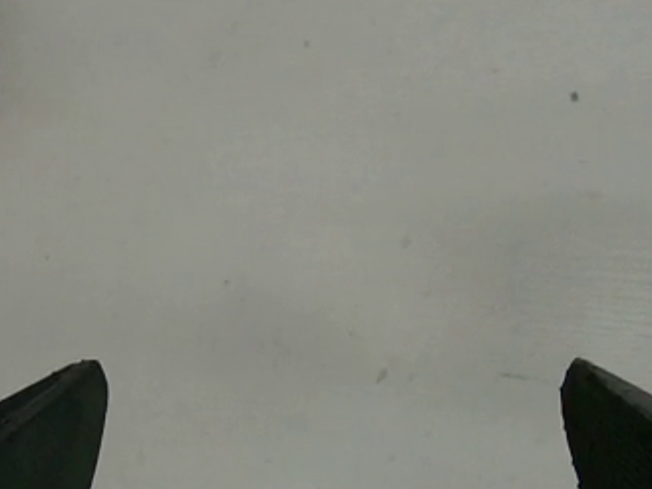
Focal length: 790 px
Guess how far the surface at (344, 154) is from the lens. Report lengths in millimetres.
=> 405 millimetres
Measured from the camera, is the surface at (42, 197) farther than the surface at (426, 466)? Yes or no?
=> Yes
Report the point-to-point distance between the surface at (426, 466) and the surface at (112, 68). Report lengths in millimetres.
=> 307 millimetres
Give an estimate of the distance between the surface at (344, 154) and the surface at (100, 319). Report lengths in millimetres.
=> 170 millimetres
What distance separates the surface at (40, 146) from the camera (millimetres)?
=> 499 millimetres
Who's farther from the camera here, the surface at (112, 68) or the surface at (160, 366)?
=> The surface at (112, 68)
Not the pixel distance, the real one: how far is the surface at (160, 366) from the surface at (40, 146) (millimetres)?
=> 175 millimetres
